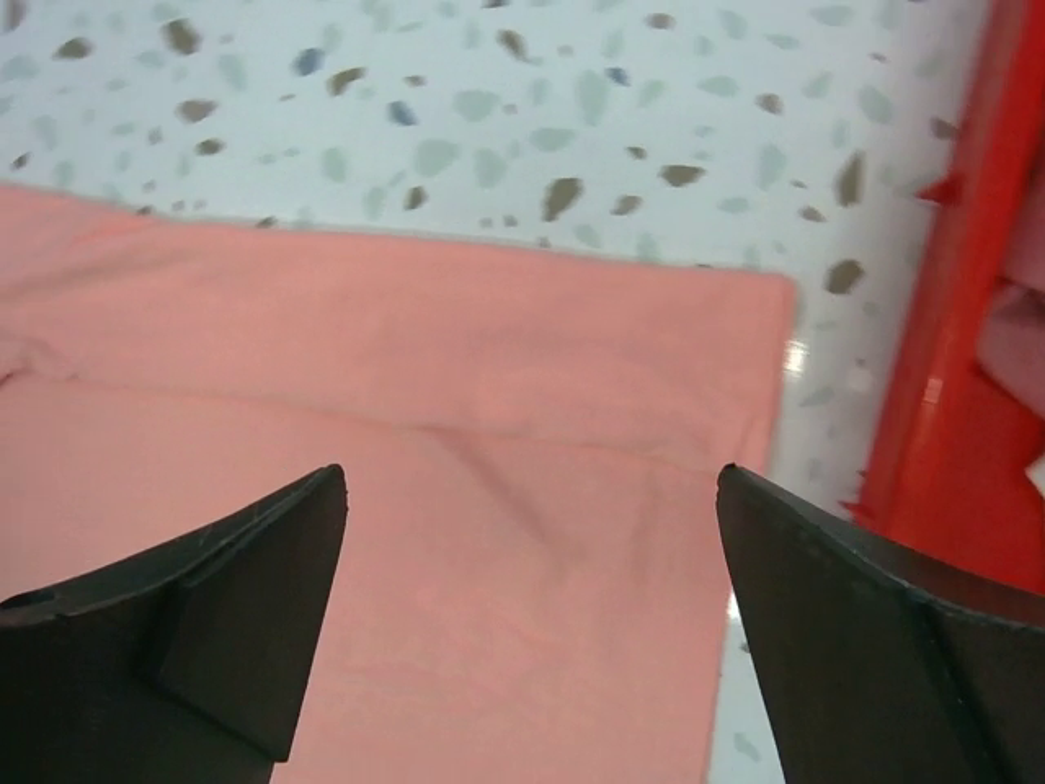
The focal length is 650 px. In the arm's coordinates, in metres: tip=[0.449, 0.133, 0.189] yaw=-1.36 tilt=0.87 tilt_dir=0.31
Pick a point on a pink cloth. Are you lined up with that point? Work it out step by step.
Pink cloth: pixel (531, 415)
Going straight down, the gripper lands at: (572, 434)
Error right in the picture ≈ -0.020 m
Error up in the picture ≈ 0.009 m
Picture right, in the arm's axes = (cos(yaw), sin(yaw)) = (cos(-1.36), sin(-1.36)) = (0.209, -0.978)
Picture up, in the arm's axes = (-sin(yaw), cos(yaw)) = (0.978, 0.209)
Move = error right × picture right + error up × picture up = -0.020 × (0.209, -0.978) + 0.009 × (0.978, 0.209) = (0.005, 0.021) m
Target = tip + move = (0.449, 0.133) + (0.005, 0.021) = (0.454, 0.154) m
Length of the move = √(0.005² + 0.021²) = 0.022 m
Lined up (within 0.02 m)? 0.022 ≥ 0.02, so no
